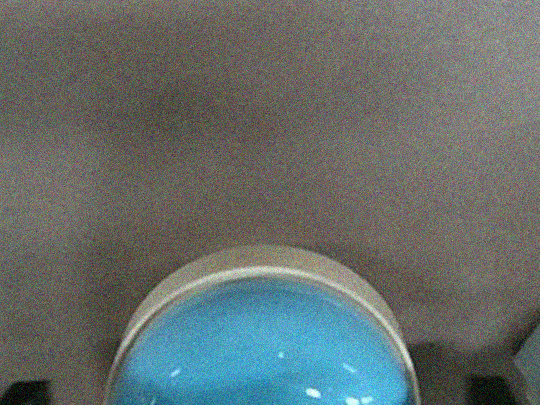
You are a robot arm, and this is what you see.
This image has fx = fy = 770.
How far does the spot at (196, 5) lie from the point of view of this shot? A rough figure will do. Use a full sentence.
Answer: The distance between the lens and the spot at (196, 5) is 15 centimeters.
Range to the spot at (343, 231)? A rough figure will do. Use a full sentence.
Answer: The spot at (343, 231) lies at roughly 16 centimeters from the camera.
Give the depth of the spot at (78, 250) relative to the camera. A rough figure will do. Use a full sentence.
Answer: Along the camera's viewing axis, the spot at (78, 250) is 16 centimeters out.
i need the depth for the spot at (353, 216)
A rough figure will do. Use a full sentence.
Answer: The distance between the camera and the spot at (353, 216) comes out to 16 centimeters.
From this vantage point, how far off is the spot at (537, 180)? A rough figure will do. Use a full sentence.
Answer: Seen from the camera, the spot at (537, 180) lies at a depth of 16 centimeters.
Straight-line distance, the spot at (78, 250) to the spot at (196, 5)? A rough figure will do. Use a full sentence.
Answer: The spot at (78, 250) and the spot at (196, 5) sit about 6 centimeters from each other.
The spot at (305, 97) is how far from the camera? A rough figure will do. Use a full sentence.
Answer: The camera sees the spot at (305, 97) at a depth of 15 centimeters.
